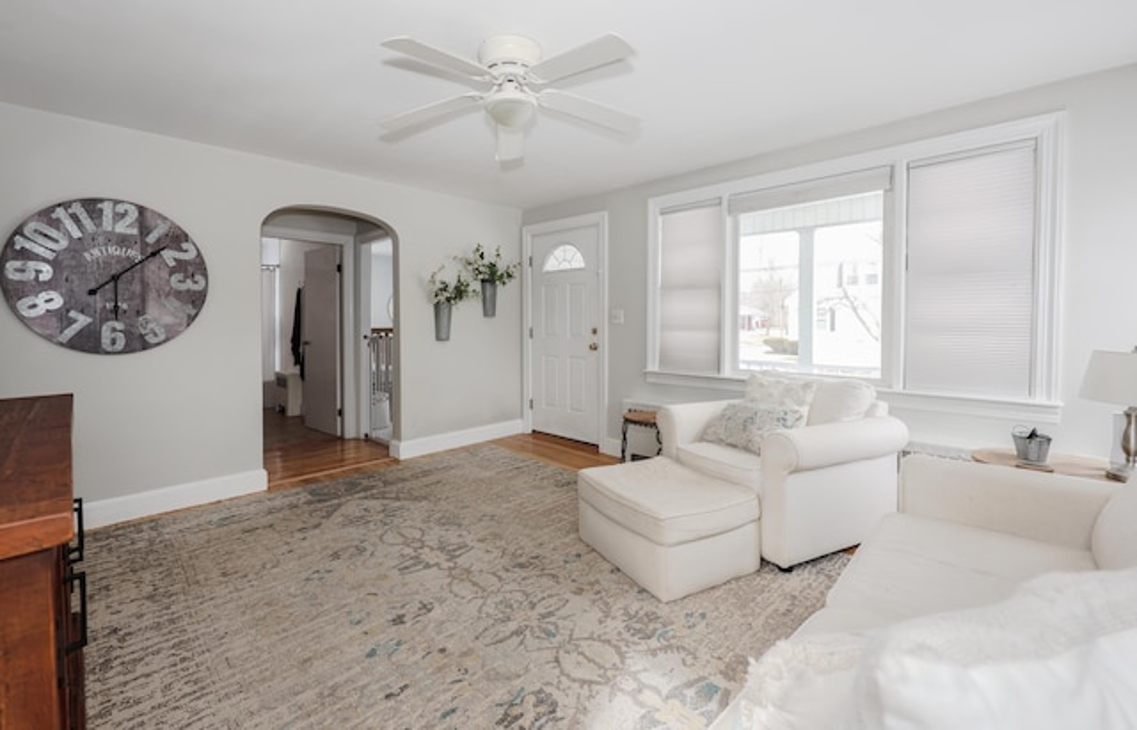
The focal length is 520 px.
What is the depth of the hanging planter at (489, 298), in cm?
522.7
